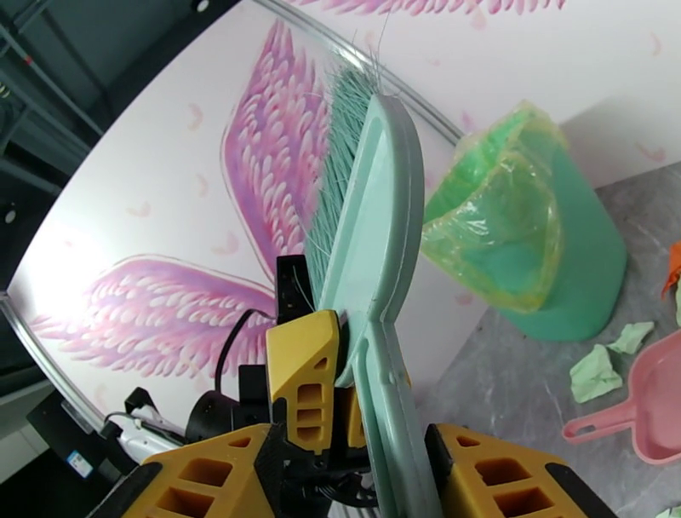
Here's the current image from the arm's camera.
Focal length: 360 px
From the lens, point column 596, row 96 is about 16.6 inches away.
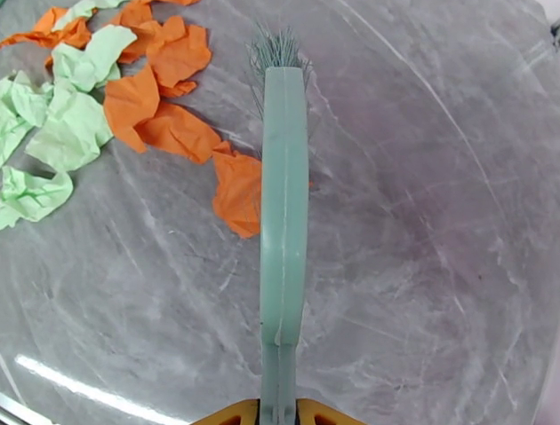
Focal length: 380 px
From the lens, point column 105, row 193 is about 11.4 inches away.
